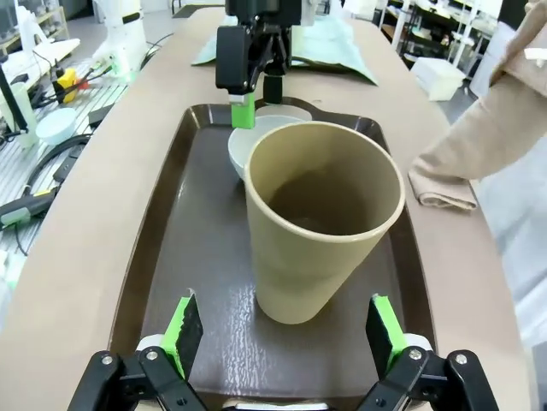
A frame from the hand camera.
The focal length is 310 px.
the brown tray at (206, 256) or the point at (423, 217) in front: brown tray at (206, 256)
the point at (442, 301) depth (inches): 11.4
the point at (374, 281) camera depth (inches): 11.7
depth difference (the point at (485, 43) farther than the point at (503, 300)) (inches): 80.2
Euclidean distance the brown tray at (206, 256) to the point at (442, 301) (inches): 9.9
